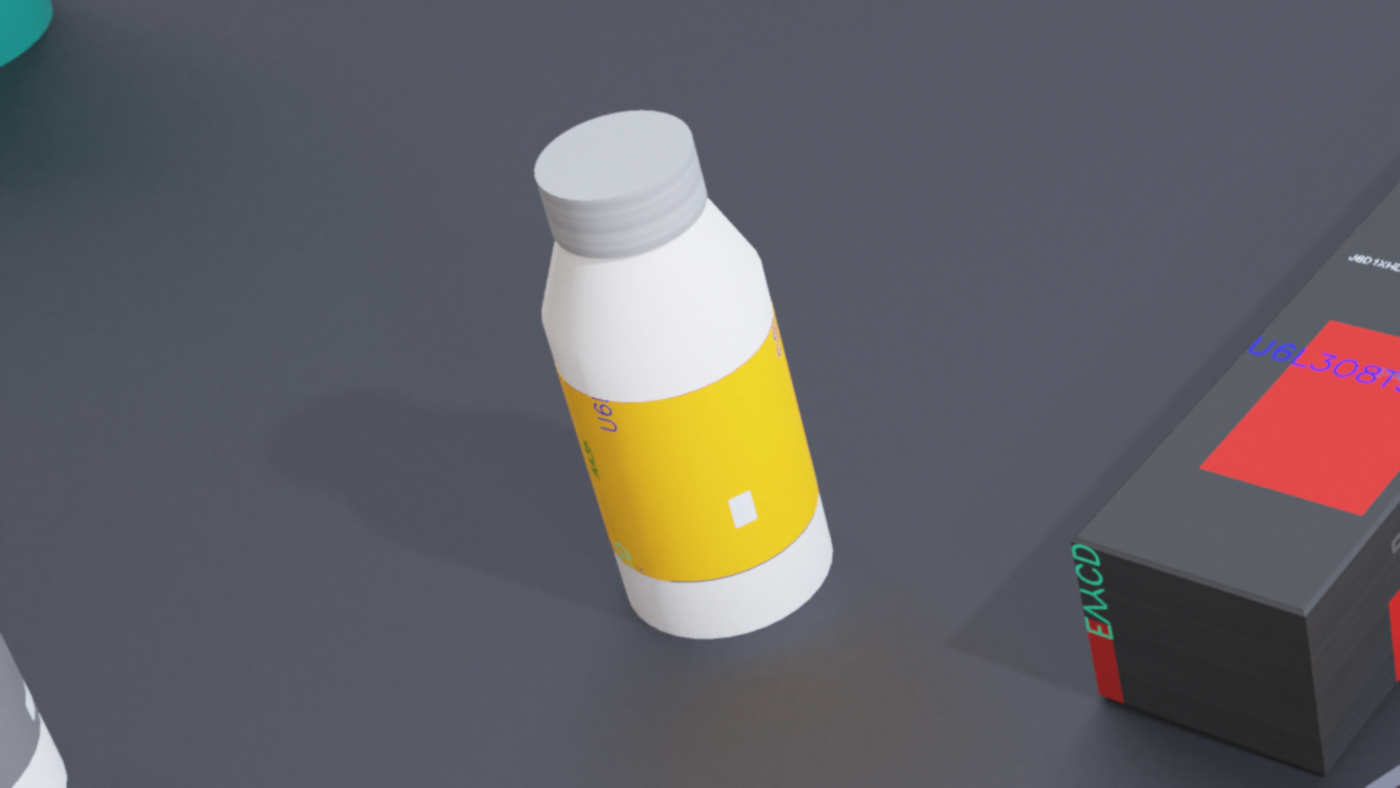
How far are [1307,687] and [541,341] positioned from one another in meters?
0.23

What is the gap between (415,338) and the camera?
67.4 cm

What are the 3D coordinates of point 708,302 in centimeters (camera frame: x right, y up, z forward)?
(0.2, 1.7, 52.2)

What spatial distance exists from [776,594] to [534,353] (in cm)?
12.3

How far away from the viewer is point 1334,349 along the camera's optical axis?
528mm

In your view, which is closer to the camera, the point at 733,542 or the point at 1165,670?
the point at 1165,670

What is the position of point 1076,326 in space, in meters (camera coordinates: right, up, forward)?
(0.083, 0.015, 0.619)

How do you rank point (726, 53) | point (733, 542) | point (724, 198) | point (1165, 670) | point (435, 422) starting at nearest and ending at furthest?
point (1165, 670) → point (733, 542) → point (435, 422) → point (724, 198) → point (726, 53)

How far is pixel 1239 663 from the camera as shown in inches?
19.38

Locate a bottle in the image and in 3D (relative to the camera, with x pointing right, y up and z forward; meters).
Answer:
(677, 383), at (-0.004, 0.002, 0.525)

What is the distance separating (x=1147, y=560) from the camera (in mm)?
493

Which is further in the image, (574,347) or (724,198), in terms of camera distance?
(724,198)

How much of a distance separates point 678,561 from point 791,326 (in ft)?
0.35

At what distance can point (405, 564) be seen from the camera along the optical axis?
0.60 meters

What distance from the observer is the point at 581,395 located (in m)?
0.54

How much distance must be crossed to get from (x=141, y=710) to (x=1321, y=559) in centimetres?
24.7

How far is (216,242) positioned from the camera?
731 millimetres

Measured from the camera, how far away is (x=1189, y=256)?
2.070 feet
